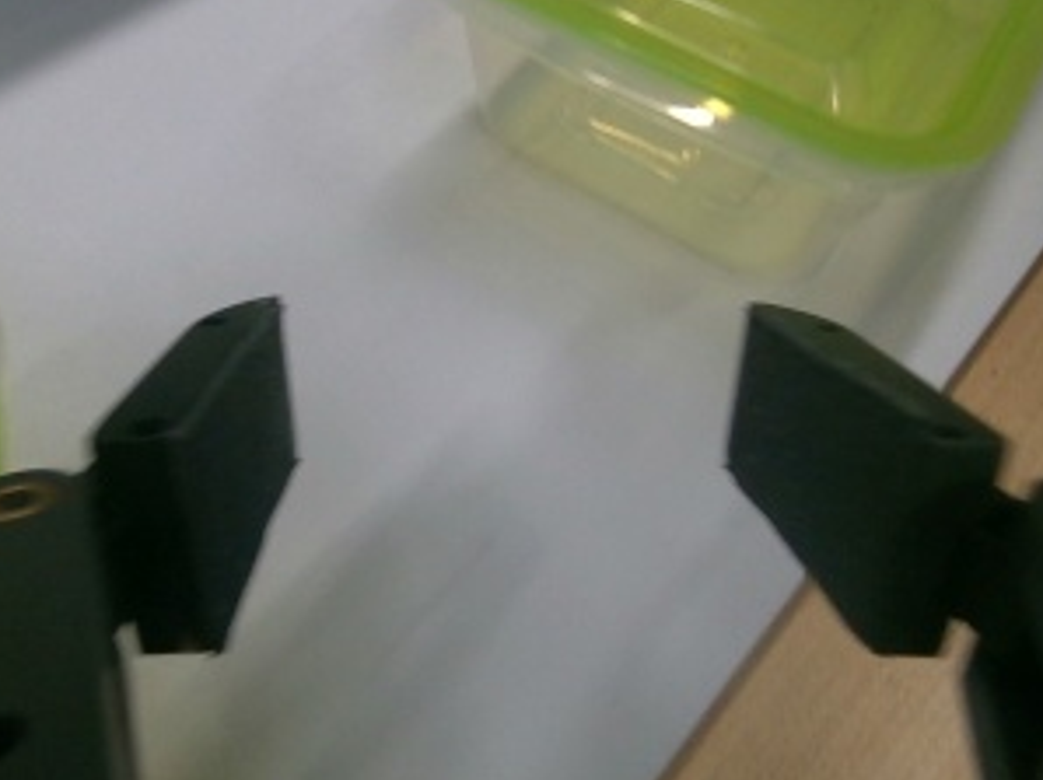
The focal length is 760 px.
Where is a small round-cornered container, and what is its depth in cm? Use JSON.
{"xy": [873, 75], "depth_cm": 20.1}
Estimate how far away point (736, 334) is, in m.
0.161
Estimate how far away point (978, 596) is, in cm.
7.4
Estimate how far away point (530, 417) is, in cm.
14.9
